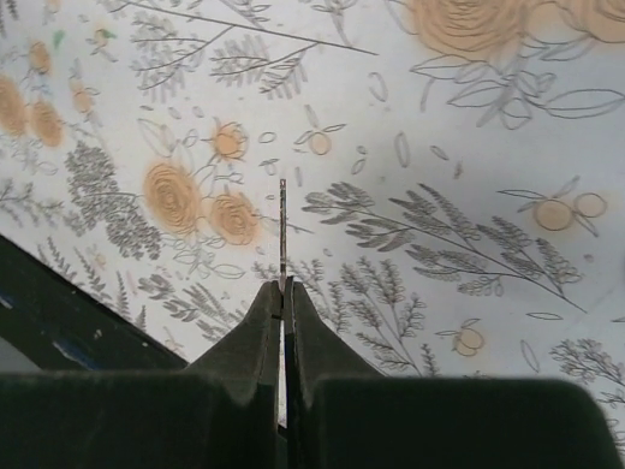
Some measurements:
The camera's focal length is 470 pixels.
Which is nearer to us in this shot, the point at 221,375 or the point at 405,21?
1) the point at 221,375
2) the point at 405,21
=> 1) the point at 221,375
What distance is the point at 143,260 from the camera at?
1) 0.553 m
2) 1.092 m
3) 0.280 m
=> 3) 0.280 m
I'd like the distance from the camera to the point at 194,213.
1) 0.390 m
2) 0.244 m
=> 2) 0.244 m
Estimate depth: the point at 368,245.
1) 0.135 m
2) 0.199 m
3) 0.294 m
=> 2) 0.199 m
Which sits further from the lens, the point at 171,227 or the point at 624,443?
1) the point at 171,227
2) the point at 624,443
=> 1) the point at 171,227
